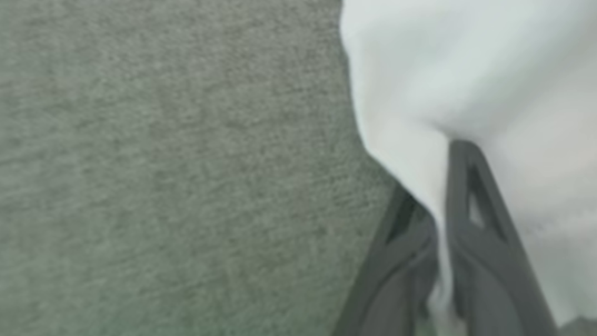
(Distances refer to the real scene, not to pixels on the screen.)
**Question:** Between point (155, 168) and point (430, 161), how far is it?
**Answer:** 4.9 centimeters

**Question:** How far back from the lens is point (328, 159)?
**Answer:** 9.9 centimeters

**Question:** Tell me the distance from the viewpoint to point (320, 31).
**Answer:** 10.4 centimeters

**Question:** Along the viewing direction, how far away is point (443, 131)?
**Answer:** 10.0 centimeters

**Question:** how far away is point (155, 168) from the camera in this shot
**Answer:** 10.4 centimeters

